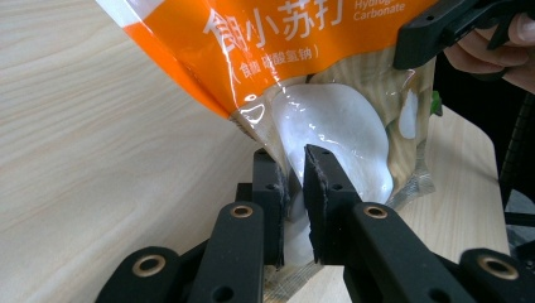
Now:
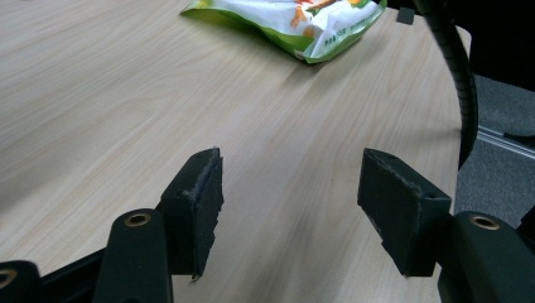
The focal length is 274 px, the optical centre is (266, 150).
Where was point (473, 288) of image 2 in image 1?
on the gripper
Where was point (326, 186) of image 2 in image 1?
out of view
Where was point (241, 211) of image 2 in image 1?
out of view
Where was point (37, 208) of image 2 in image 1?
out of view
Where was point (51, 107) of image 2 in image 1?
out of view
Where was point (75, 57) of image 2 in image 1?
[19, 67]
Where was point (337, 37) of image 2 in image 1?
hidden
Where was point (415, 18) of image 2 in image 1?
[442, 109]
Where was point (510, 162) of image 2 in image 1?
hidden
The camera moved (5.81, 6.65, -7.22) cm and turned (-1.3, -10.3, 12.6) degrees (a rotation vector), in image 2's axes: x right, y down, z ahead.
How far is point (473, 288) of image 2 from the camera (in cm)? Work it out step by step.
Same point in image 1: it moves with the camera, so can't triangulate
Depth by eye: about 5.5 cm
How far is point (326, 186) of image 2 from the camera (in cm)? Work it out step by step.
Same point in image 1: out of view, so can't triangulate
Depth by eye: about 18.6 cm
